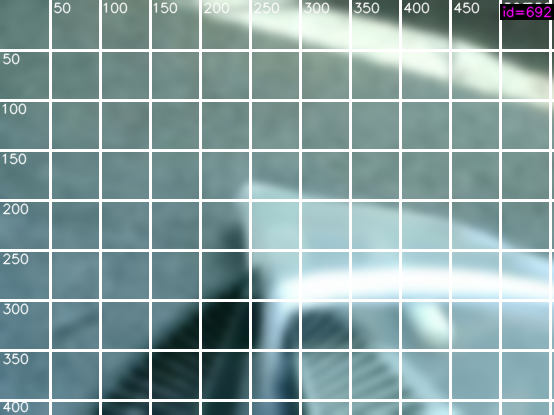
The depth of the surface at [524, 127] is 362 millimetres.
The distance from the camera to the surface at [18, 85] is 345 millimetres.
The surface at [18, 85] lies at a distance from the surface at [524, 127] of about 355 millimetres.
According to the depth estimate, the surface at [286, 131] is 348 millimetres from the camera.
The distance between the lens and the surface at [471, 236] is 333 millimetres.
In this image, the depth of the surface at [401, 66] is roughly 371 millimetres.
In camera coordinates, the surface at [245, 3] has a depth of 379 millimetres.
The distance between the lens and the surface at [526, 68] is 379 millimetres.
